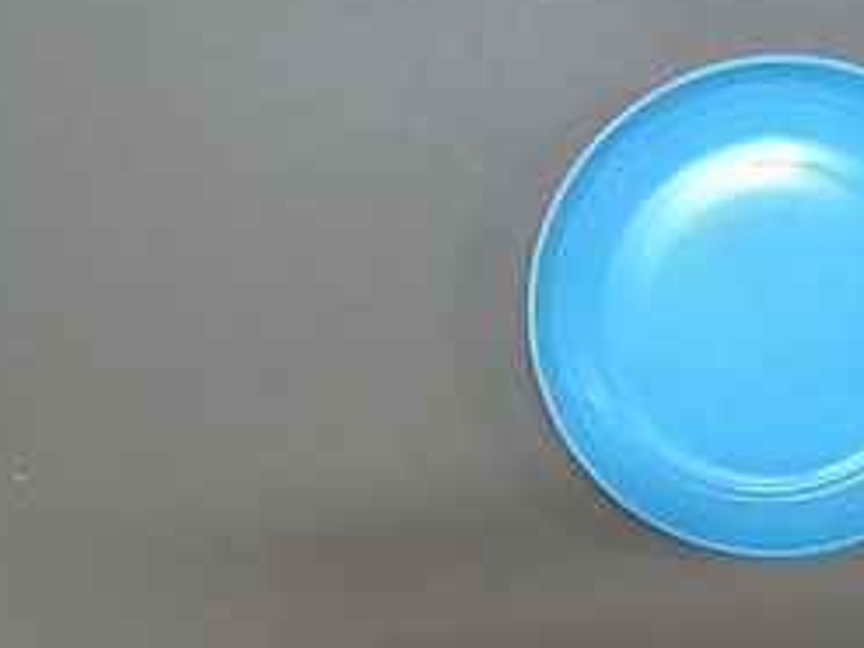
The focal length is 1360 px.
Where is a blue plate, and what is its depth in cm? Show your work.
Position in the image: (785, 260)
Opposite edges: (780, 57), (780, 555)
Size in the image = 555 - 57 = 498 px
Actual size ≈ 19.6 cm
Distance from the camera = focal length * actual size / size in the image = 1360 * 19.6 / 498 = 53.5 cm
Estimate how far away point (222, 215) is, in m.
0.556
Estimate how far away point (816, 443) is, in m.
0.556
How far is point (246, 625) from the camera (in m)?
0.579
